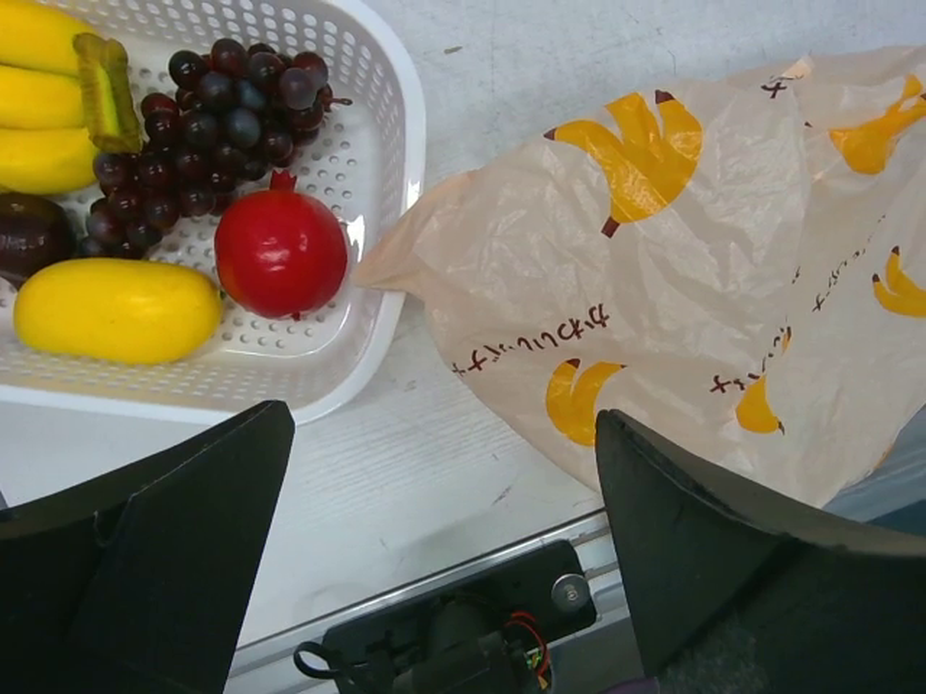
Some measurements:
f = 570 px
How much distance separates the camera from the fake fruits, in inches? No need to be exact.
Maybe 12 inches.
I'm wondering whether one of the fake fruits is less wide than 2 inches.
no
